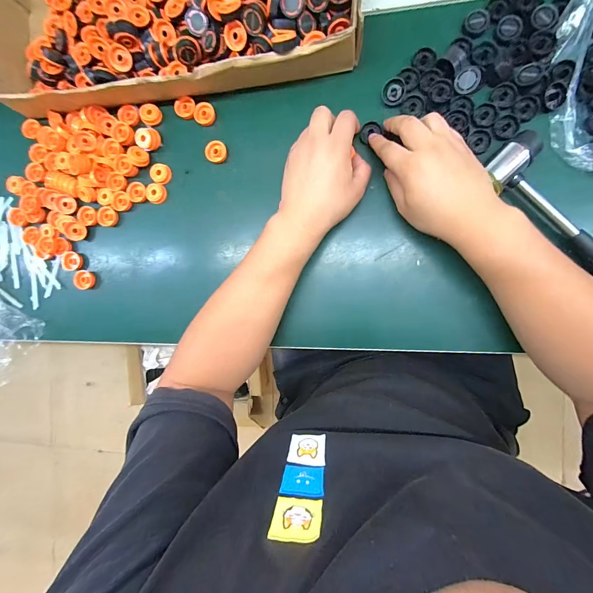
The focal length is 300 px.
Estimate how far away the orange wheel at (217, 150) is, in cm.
37.9
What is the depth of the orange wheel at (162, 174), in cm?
39.1
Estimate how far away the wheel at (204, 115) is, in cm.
37.9
